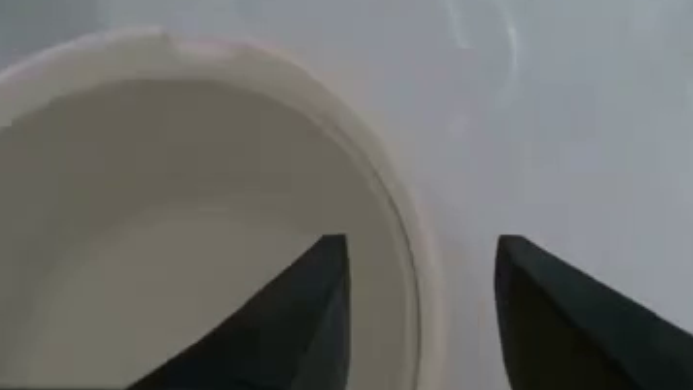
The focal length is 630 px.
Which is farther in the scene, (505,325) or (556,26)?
(556,26)

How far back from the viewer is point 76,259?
9.36 inches

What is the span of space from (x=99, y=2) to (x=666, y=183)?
291 millimetres

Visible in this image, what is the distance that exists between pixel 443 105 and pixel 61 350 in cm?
18.3

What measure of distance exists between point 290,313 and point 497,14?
0.254 metres

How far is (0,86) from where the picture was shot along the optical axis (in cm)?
20.2

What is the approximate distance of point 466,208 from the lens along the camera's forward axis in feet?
0.871

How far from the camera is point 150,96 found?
21.0 centimetres

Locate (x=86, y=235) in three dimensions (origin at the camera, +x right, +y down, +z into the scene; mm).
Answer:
(-97, 15, 237)

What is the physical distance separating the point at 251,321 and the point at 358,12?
0.839 ft

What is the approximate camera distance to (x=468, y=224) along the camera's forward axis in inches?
10.36

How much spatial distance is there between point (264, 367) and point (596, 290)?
45mm

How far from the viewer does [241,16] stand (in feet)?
1.034

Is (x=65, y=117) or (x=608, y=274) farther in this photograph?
(x=608, y=274)

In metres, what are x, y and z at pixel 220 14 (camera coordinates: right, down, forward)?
(-0.065, -0.092, 0.317)

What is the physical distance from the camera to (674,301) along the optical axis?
24.2cm

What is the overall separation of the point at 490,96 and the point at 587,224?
70 mm

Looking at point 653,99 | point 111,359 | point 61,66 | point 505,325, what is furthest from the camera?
point 653,99

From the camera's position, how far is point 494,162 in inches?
10.67

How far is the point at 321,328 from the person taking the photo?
0.250 ft

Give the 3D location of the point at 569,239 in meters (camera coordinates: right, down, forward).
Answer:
(0.090, 0.018, 0.255)

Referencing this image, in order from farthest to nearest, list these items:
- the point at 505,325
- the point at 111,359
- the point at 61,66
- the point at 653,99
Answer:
the point at 653,99 > the point at 111,359 > the point at 61,66 > the point at 505,325

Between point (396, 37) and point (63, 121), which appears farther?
point (396, 37)
